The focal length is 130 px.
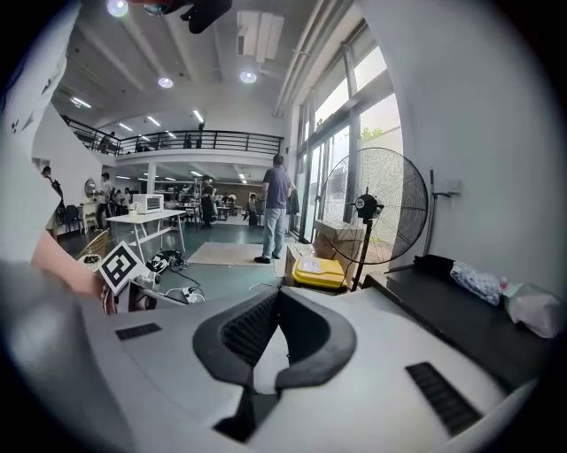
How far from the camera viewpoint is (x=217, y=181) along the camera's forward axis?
18.312ft

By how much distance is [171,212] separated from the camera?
6.036 feet

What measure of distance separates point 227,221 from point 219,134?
3.717m

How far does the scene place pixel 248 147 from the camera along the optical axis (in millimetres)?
4998

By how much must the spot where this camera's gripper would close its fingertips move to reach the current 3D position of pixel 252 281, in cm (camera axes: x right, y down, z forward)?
(-36.5, 73.7, 153.3)

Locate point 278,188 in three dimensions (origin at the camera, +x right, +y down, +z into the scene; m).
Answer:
(-0.030, -0.527, 2.063)

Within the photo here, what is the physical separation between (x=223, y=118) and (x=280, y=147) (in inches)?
108.04

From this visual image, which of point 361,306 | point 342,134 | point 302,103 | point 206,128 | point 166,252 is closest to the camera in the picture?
point 361,306

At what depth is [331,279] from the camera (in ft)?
2.707

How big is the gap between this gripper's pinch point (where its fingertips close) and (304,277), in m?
0.835

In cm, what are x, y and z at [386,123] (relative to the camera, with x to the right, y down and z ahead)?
(128.4, -118.9, 113.9)

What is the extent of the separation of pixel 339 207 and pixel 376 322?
213.1 centimetres

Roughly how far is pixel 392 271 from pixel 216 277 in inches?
72.80

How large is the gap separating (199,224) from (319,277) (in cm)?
492.2

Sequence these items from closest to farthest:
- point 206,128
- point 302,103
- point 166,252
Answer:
point 166,252
point 302,103
point 206,128

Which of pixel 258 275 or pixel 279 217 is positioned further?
pixel 279 217

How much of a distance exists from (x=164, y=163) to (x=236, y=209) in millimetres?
3897

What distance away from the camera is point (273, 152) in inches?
206.11

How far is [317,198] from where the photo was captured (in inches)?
109.29

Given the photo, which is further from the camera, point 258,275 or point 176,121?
point 176,121

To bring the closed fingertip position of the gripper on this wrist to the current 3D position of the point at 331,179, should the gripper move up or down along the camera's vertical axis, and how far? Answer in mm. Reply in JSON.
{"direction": "up", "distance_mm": 858}

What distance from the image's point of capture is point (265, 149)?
16.845 feet

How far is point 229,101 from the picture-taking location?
14.001ft

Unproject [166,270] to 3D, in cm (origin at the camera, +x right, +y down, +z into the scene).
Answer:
(-158.1, 68.3, 147.0)

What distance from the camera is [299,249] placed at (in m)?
1.633

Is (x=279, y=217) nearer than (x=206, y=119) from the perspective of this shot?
Yes

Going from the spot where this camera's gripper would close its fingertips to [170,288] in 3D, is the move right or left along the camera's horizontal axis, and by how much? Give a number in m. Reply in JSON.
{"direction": "left", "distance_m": 1.235}
